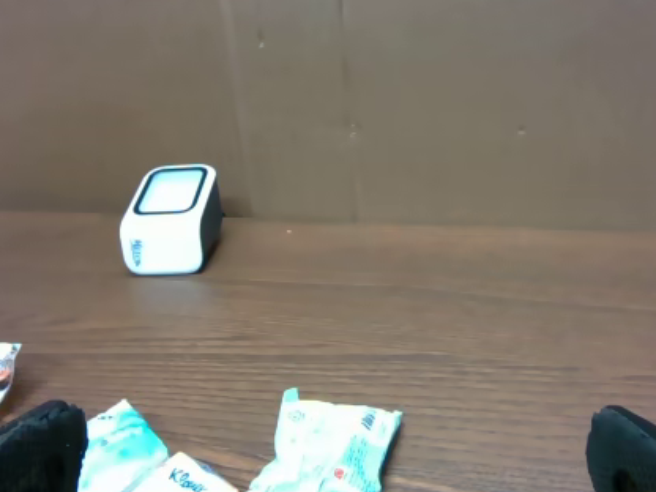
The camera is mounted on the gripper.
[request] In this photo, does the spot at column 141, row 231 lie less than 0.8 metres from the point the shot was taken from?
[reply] yes
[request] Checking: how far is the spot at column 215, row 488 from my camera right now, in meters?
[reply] 0.278 metres
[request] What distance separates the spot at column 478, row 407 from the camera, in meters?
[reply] 0.346 metres
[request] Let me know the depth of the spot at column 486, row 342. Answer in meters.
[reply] 0.409 metres
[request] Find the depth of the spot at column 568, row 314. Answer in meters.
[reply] 0.431 metres
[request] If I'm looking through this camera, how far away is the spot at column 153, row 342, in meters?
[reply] 0.451 metres
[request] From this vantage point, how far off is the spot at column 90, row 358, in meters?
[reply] 0.440 metres
